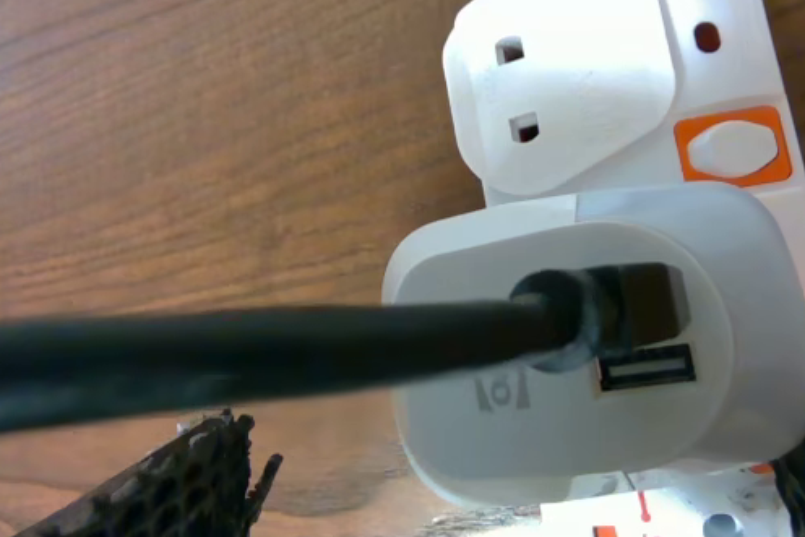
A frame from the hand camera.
Query: The orange switch at pixel 729,143 is the target. How far do I shift sideways and vertically to align, in inches? A rough figure will do.
Result: right: 2, up: 2
Query: need to line the fingers up with the socket at pixel 742,75, which way, left or right?
Result: right
Query: What depth would a depth sensor at the camera report for the orange switch at pixel 729,143, in inches? A rough figure will do. Just the number.
Result: 4
Query: tell me up or down in the wrist image to point at the socket at pixel 742,75
Result: up
